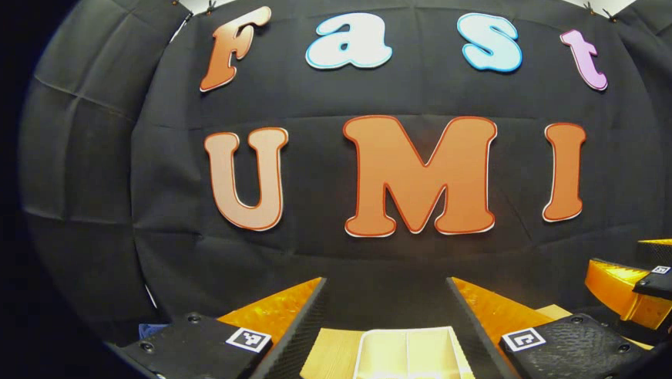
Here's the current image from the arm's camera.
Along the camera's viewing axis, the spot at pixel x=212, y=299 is 0.75 meters out.
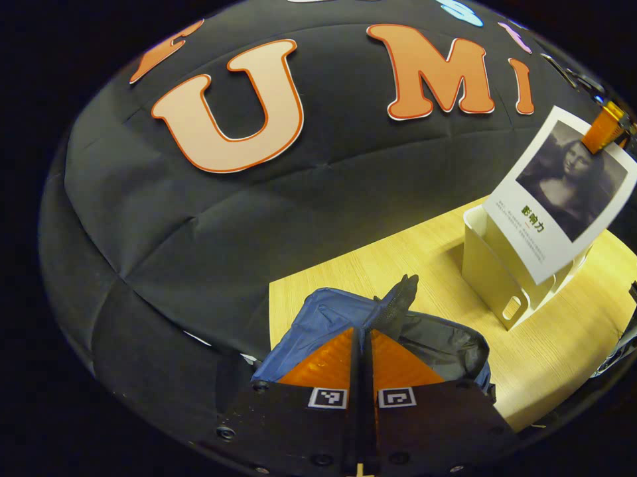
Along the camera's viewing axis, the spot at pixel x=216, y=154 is 0.38 meters out.
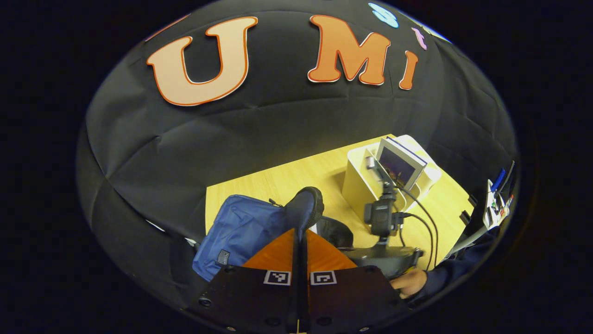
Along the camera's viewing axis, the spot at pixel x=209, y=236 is 0.31 meters out.
